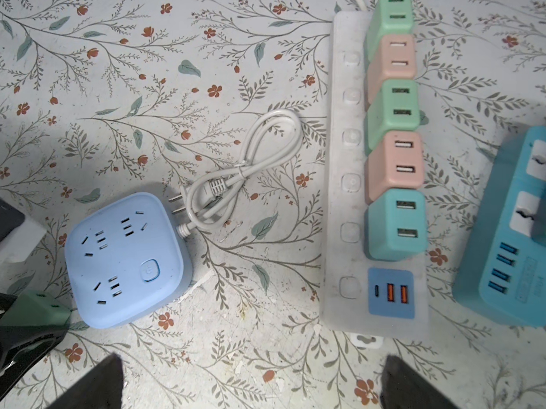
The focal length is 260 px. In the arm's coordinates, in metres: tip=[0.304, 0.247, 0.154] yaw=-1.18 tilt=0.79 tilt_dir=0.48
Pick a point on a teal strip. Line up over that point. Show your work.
Teal strip: at (507, 271)
Where the gripper would land: (264, 336)
Offset right in the image: about 0.189 m
Offset up in the image: about 0.046 m
Image right, in the arm's axes = (cos(yaw), sin(yaw)) = (cos(-1.18), sin(-1.18)) = (0.381, -0.925)
Image up, in the arm's axes = (-sin(yaw), cos(yaw)) = (0.925, 0.381)
Move = offset right * image right + offset up * image up = 0.189 * (0.381, -0.925) + 0.046 * (0.925, 0.381) = (0.115, -0.157) m
Target = tip + move = (0.304, 0.247) + (0.115, -0.157) = (0.419, 0.090) m
Length of the move = sqrt(0.115^2 + (-0.157)^2) = 0.195 m
Already lined up (within 0.02 m)? 0.195 >= 0.02, so no
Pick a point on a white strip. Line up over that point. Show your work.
White strip: at (349, 175)
Where the gripper would land: (264, 336)
Offset right in the image: about 0.079 m
Offset up in the image: about 0.125 m
Image right, in the arm's axes = (cos(yaw), sin(yaw)) = (cos(-1.18), sin(-1.18)) = (0.381, -0.925)
Image up, in the arm's axes = (-sin(yaw), cos(yaw)) = (0.925, 0.381)
Move = offset right * image right + offset up * image up = 0.079 * (0.381, -0.925) + 0.125 * (0.925, 0.381) = (0.146, -0.025) m
Target = tip + move = (0.304, 0.247) + (0.146, -0.025) = (0.450, 0.222) m
Length of the move = sqrt(0.146^2 + (-0.025)^2) = 0.148 m
Already lined up (within 0.02 m)? 0.148 >= 0.02, so no
